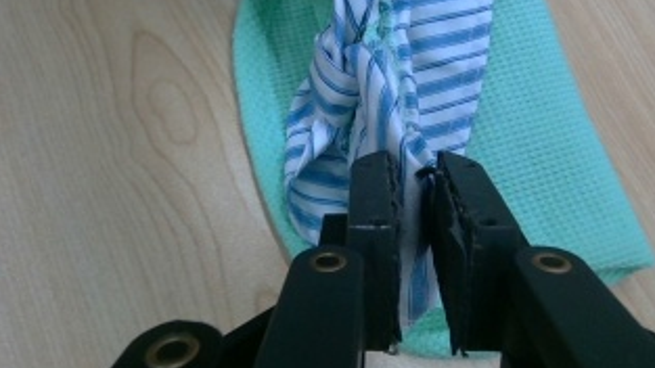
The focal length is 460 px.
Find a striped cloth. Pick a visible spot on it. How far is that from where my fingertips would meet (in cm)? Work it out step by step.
Where the fingertips would meet: pixel (409, 187), depth ≈ 11.2 cm
Striped cloth: pixel (388, 93), depth ≈ 9.0 cm
Forward = object depth - fingertip depth = 9.0 - 11.2 = -2.2 cm
Right of the fingertips ≈ -0.6 cm
Down from the fingertips ≈ -2.0 cm
Total distance = sqrt(forward^2 + right^2 + down^2) = sqrt((-2.2)^2 + (-0.6)^2 + (-2.0)^2) = 3.0 cm
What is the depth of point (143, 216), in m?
0.138
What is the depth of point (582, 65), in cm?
19.3
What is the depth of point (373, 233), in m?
0.070
